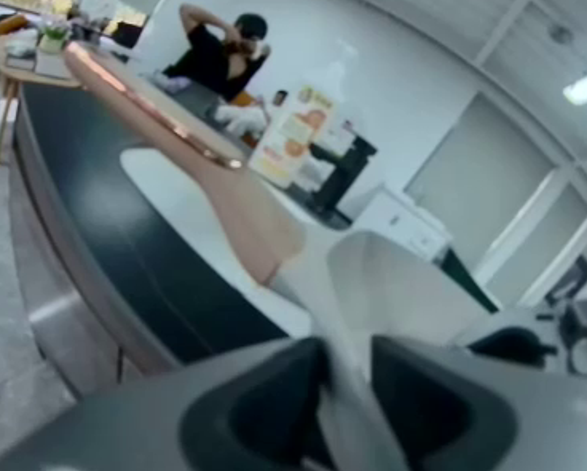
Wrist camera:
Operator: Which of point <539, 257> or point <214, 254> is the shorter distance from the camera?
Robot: Point <214, 254>.
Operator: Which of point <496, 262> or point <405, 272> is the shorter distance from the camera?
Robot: Point <405, 272>.
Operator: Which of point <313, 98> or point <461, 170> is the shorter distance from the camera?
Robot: Point <313, 98>.
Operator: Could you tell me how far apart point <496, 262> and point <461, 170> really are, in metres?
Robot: 1.37 m.
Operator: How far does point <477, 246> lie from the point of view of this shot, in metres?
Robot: 2.61 m.
